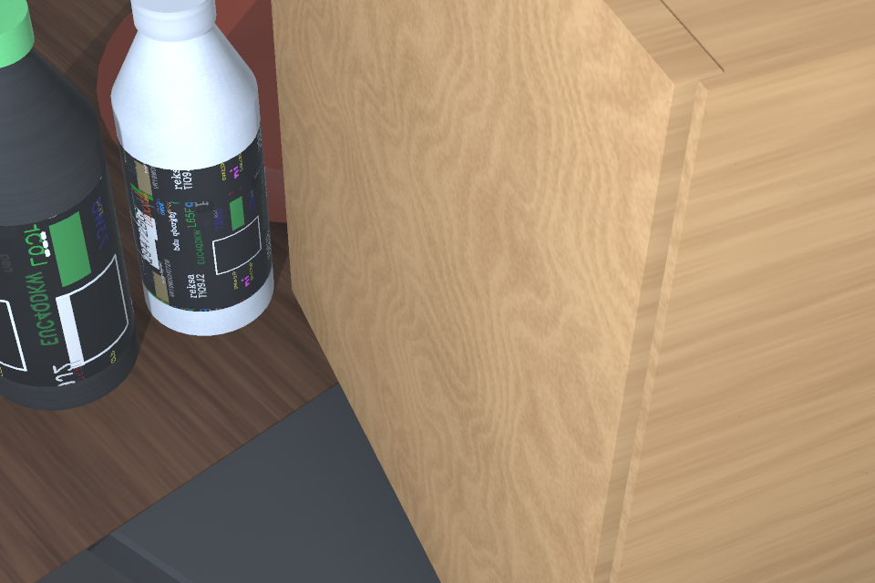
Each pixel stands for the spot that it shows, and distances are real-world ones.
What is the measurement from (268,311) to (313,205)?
3.40 inches

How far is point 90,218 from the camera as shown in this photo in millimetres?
569

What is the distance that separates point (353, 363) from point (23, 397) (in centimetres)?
13.4

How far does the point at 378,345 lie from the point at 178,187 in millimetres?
103

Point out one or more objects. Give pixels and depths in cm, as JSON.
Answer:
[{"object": "bottle", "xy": [193, 169], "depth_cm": 58.7}]

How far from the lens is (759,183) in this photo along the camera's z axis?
0.319m

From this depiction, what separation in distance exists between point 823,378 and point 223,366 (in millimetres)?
317

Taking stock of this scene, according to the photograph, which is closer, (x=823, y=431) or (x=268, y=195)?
(x=823, y=431)

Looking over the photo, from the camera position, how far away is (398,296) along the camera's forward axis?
0.516 meters

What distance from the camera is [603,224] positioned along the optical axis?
34.2 centimetres

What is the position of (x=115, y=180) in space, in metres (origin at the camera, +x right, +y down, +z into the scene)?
(-0.149, -0.051, 0.720)

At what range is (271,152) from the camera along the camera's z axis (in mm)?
729

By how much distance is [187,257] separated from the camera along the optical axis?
2.035 feet

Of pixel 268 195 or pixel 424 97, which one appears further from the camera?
pixel 268 195

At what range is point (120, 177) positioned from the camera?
0.721 m

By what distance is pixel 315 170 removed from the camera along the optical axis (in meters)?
0.573

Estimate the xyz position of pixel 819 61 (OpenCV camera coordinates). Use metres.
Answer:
(0.074, -0.044, 0.300)

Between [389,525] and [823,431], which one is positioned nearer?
[823,431]
